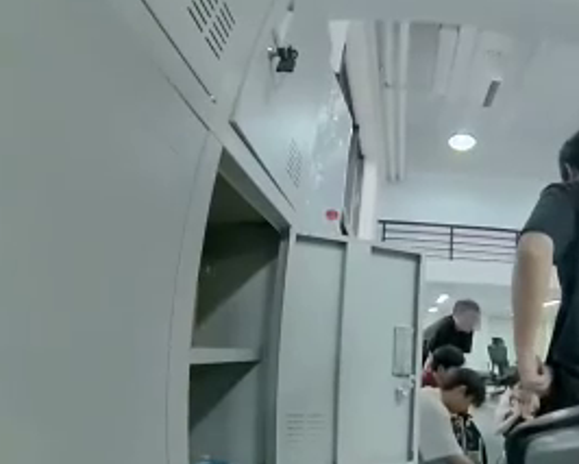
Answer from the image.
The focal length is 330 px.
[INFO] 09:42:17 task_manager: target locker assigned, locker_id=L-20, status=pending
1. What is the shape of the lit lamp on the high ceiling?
Round
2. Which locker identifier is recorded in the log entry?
L-20
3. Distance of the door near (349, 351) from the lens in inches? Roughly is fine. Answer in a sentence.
The distance between the lens and the door near (349, 351) is 21 inches.
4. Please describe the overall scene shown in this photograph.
The photograph shows grey metal lockers in the foreground, one of which stands open and reveals a shelf inside. Several people are gathered in the background on the right, in a bright indoor space with a high white ceiling. A dark railing runs along an upper level behind them.
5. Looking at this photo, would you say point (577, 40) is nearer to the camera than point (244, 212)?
No.
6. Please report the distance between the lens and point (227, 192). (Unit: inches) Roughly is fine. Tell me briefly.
The depth at point (227, 192) is 19 inches.
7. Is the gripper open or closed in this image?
The gripper is not visible in this image, so its state cannot be determined.
